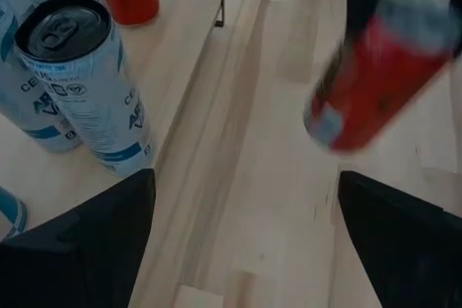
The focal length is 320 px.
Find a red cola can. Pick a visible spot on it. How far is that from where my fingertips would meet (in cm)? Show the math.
Where the fingertips would meet: pixel (256, 188), depth ≈ 11.0 cm
Red cola can: pixel (385, 65), depth ≈ 18.7 cm
Ahead = object depth - fingertip depth = 18.7 - 11.0 = 7.7 cm
Right of the fingertips ≈ 8.2 cm
Down from the fingertips ≈ -5.8 cm
Distance = √(ahead² + right² + down²) = √(7.7² + 8.2² + (-5.8)²) = 12.7 cm
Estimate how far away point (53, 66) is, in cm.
17.4
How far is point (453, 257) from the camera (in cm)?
6.2
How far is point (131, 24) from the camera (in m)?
0.40
